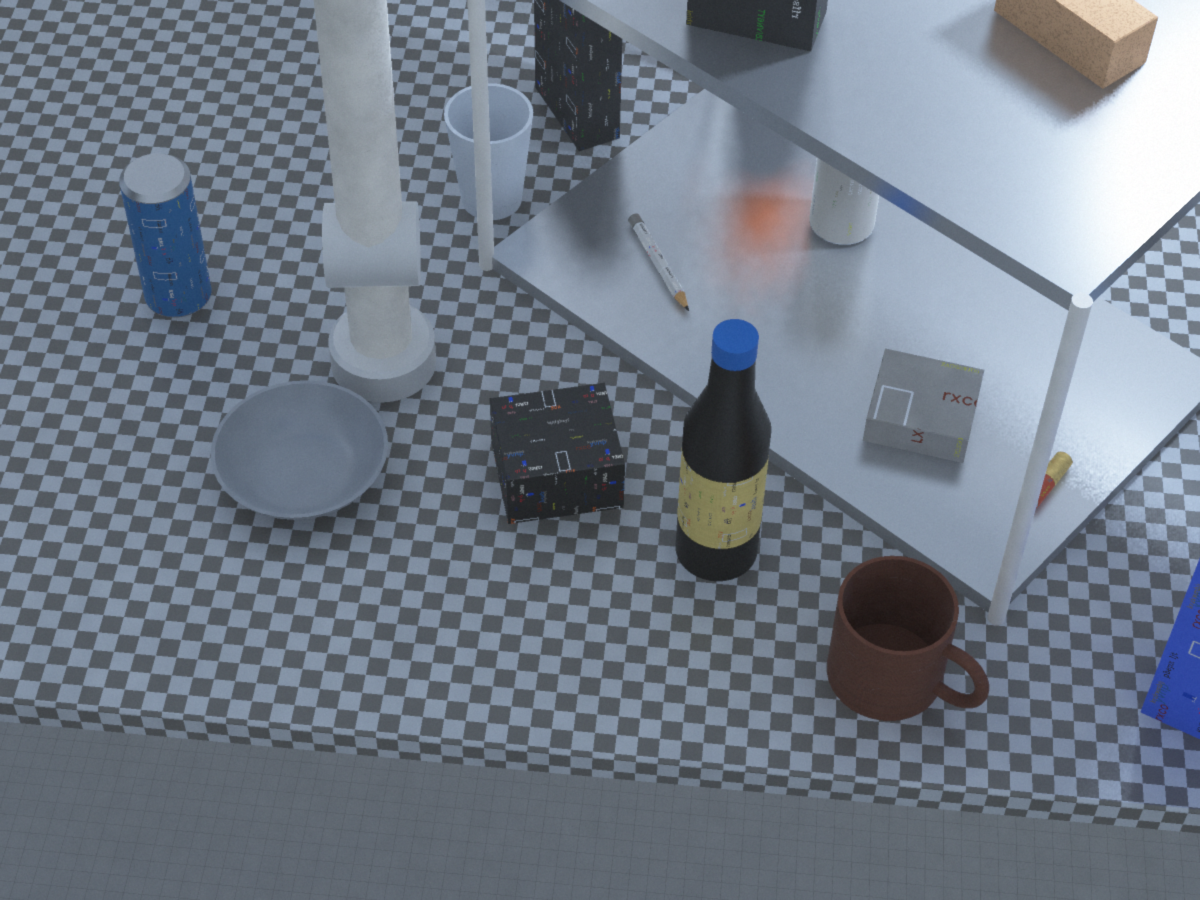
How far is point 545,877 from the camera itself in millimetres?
2324

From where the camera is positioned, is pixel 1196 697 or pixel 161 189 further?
pixel 161 189

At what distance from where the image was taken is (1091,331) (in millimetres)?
1706

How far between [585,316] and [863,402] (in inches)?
9.00

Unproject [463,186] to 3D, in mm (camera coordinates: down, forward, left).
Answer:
(-215, 1774, 111)

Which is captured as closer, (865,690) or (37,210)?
(865,690)

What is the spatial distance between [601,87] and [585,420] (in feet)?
1.14

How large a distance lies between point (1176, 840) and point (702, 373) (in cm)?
100.1

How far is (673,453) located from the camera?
1.64 metres

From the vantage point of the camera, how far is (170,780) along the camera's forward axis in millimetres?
2392

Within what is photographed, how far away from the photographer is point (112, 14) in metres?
1.95

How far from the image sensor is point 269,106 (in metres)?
1.88

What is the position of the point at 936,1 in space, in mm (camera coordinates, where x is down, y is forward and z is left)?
(-301, 1464, -226)

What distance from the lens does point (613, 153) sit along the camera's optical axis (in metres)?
1.85

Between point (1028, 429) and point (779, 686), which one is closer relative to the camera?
point (779, 686)

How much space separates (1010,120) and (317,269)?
0.61 m

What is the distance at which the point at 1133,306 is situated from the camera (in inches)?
68.63

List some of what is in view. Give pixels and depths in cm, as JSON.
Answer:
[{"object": "box", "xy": [557, 453], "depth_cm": 157.3}, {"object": "pencil", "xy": [658, 259], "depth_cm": 173.6}]
